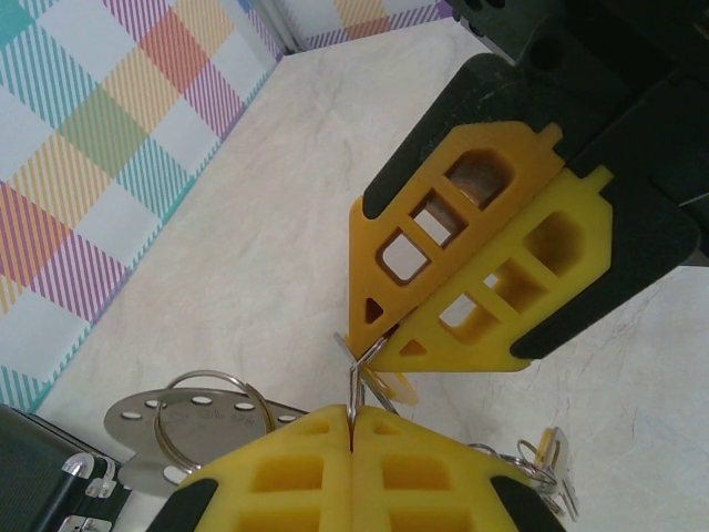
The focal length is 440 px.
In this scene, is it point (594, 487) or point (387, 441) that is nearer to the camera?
point (387, 441)

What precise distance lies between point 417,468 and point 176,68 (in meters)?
0.731

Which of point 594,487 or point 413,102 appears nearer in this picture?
point 594,487

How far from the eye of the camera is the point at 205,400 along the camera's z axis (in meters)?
0.125

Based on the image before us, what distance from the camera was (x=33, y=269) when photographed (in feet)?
1.722

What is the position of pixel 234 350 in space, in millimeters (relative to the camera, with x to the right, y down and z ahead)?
(-110, 80, 419)

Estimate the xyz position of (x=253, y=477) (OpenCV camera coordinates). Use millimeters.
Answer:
(-15, 32, 66)

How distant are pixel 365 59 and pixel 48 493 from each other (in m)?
0.628

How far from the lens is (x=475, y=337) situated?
0.098 metres

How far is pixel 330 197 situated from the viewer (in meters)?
0.489

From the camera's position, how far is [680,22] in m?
0.070

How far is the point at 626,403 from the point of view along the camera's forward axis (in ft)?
0.837

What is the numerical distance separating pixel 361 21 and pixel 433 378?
2.207 feet

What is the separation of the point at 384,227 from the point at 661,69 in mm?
56

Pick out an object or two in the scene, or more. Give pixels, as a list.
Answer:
- larger ring [207,412]
- perforated metal plate [139,428]

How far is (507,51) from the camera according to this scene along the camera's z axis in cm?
9.8

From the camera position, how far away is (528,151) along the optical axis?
80mm
